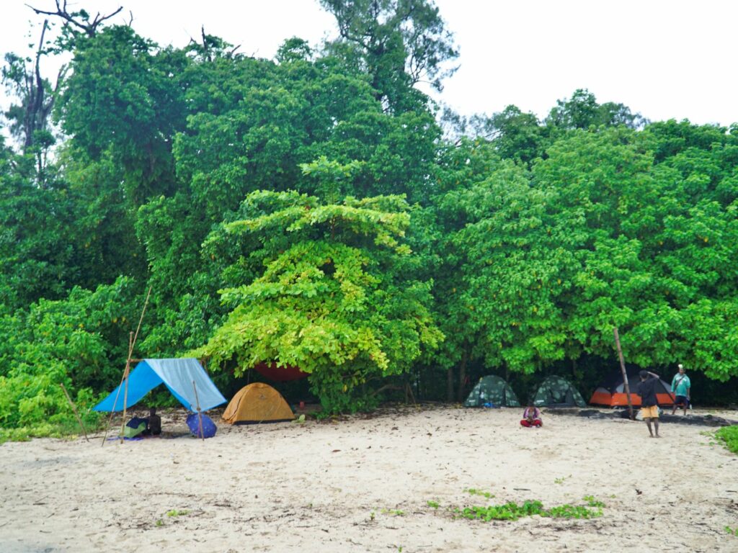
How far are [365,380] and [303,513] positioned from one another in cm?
988

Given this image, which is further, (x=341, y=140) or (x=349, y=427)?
(x=341, y=140)

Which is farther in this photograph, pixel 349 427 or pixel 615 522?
pixel 349 427

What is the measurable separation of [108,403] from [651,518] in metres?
11.0

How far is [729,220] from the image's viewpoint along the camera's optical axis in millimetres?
18312

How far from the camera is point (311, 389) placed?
16.7m

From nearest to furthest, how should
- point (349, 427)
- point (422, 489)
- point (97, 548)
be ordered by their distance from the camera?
point (97, 548) < point (422, 489) < point (349, 427)

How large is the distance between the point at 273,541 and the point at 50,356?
43.4 ft

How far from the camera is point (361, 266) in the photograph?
16.7 meters

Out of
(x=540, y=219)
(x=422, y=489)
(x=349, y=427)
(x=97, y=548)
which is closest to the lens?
(x=97, y=548)

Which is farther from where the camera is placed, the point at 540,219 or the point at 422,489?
the point at 540,219

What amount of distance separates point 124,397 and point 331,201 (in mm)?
7335

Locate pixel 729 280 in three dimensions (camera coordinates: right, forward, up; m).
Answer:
(10.15, 18.02, -0.11)

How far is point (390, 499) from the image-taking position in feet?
26.0

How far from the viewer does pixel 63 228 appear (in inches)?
842

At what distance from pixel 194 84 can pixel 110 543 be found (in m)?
16.4

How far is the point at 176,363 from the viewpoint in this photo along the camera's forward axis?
45.6 ft

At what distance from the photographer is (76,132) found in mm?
19203

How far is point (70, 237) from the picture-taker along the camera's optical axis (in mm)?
21469

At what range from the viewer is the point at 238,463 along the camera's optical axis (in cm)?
1046

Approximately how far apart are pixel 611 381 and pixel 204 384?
12.4m

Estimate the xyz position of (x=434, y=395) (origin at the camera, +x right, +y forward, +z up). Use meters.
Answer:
(2.24, 21.94, -4.09)

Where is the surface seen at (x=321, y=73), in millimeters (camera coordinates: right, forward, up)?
(-1544, 20938, 6661)
